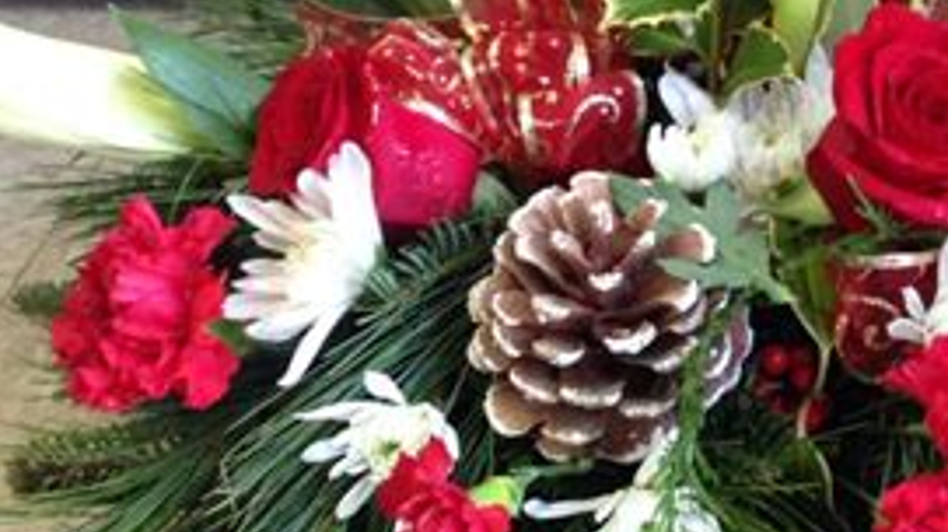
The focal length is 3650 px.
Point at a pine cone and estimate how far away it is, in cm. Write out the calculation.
Position in the image: (592, 323)
Edges: (585, 173), (603, 456)
Size in the image = sqrt((603 - 585)^2 + (456 - 173)^2) = 284 px
Actual size: about 7.4 cm
Distance = focal length * actual size / size in the image = 3650 * 7.4 / 284 = 95.1 cm
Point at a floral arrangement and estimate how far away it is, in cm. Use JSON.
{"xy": [683, 309], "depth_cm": 94.9}
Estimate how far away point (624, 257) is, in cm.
95.2
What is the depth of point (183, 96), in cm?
104.6
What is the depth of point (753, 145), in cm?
99.1
